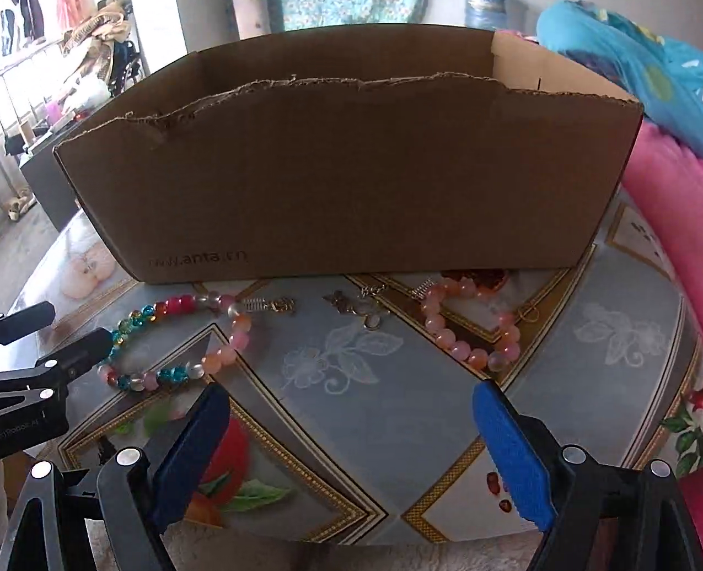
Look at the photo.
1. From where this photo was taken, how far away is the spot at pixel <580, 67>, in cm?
around 13.2 cm
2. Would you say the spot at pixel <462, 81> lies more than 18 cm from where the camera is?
nope
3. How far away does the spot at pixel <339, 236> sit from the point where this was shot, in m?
around 0.165 m
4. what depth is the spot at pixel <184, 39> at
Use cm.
around 123.6 cm
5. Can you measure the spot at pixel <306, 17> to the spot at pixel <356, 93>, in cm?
around 212.5 cm
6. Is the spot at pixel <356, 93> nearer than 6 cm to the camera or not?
nope
